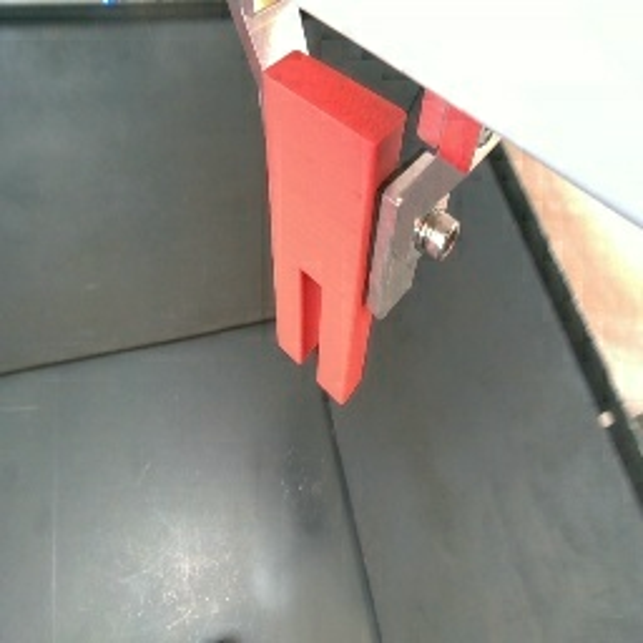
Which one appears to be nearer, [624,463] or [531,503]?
[624,463]

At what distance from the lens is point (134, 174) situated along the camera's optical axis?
33.9cm

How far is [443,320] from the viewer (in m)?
0.330

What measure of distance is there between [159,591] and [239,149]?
29.2 cm

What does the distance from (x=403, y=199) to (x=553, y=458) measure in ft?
0.789

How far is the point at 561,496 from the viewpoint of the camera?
0.864 ft

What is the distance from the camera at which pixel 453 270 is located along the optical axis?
1.086 ft

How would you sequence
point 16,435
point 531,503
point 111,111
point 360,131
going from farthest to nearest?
1. point 16,435
2. point 111,111
3. point 531,503
4. point 360,131

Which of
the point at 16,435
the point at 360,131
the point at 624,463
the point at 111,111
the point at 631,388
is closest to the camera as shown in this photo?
the point at 360,131

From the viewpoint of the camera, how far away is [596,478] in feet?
0.833

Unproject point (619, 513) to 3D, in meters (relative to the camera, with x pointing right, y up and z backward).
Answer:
(0.192, -0.089, -0.245)

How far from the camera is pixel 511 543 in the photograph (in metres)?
0.276

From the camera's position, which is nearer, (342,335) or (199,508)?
(342,335)

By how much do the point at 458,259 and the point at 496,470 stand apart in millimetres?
129

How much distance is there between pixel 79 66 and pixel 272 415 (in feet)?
0.900

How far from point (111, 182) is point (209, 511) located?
231 millimetres

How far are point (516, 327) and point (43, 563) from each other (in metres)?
0.400

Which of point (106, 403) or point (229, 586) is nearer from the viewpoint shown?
point (229, 586)

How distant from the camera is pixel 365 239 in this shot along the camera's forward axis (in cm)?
11.9

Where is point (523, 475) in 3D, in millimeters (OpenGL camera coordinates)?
(150, -81, -278)

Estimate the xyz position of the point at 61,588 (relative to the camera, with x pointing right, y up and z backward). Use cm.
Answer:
(-20.2, -15.9, -31.2)

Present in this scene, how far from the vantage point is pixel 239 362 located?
0.397m

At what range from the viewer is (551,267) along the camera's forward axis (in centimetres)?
29.7
